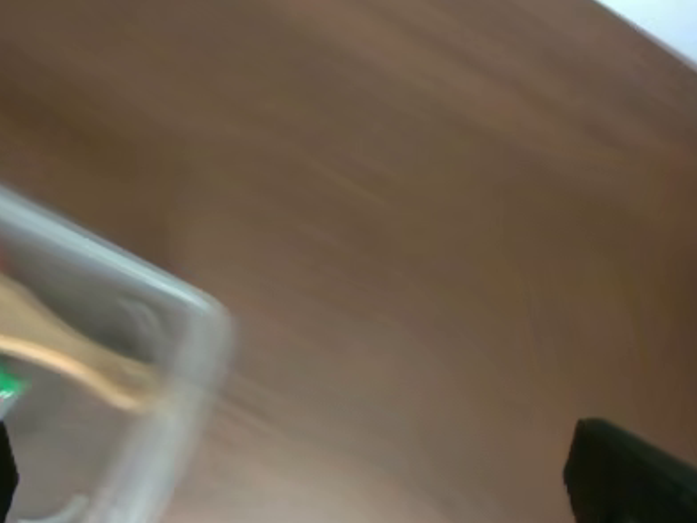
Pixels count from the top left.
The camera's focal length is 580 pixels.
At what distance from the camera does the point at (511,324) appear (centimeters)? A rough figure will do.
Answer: 44 centimeters
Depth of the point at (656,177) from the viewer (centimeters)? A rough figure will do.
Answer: 50 centimeters
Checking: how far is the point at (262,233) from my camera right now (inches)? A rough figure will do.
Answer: 15 inches
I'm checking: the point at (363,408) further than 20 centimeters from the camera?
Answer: yep
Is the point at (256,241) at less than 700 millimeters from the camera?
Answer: yep
